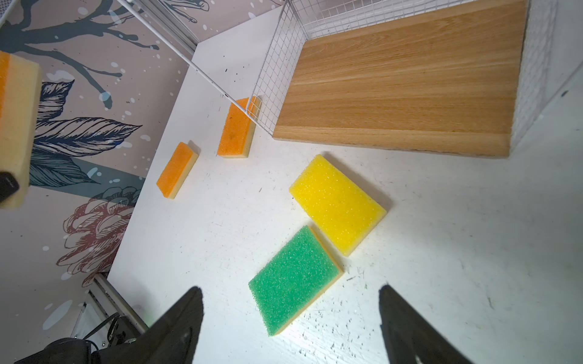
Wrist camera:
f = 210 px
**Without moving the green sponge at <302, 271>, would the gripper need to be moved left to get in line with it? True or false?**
false

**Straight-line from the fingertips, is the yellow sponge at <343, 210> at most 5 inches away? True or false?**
false

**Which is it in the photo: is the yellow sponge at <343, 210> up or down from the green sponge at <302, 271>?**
up

